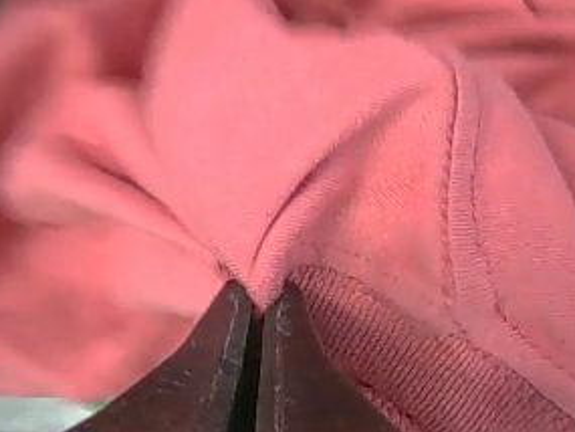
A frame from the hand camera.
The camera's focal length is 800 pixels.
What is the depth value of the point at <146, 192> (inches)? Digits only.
7.8
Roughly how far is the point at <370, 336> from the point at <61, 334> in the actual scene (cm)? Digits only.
12.4
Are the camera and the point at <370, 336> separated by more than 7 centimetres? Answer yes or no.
yes
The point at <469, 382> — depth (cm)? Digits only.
13.6
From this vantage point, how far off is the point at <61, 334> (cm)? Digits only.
23.0
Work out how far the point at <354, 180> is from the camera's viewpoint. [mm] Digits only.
143
